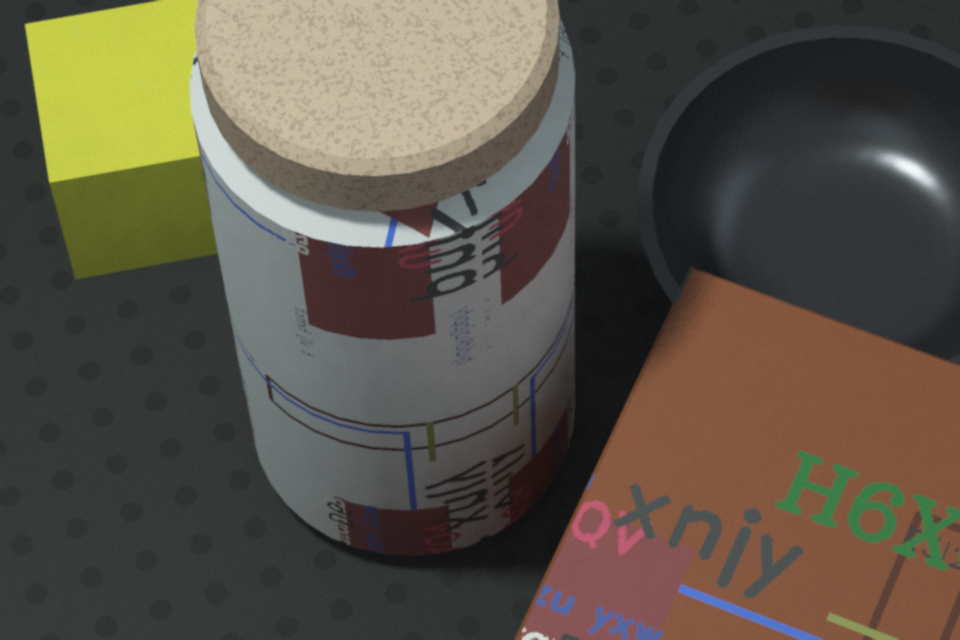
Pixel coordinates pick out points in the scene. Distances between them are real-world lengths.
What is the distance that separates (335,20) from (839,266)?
0.173m

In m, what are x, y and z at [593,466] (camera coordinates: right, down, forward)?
(0.023, 0.029, 0.650)

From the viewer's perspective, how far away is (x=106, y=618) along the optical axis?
2.087 feet

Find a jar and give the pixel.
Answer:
(396,254)

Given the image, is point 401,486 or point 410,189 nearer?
point 410,189

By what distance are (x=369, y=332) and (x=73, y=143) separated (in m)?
0.114

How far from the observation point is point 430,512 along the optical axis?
2.028ft

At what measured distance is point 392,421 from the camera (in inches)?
23.00

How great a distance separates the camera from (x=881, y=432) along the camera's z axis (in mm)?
578

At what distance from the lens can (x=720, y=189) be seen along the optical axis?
2.204 feet

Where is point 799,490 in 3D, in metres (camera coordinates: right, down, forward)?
(0.056, 0.030, 0.572)

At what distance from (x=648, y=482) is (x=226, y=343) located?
0.125 metres

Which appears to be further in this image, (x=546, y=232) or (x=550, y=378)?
(x=550, y=378)

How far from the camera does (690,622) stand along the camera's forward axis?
0.561 m

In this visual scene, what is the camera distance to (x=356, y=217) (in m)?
0.529

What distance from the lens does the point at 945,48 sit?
66.5 centimetres

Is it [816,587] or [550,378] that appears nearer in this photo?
[816,587]

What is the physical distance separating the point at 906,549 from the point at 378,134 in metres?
0.125
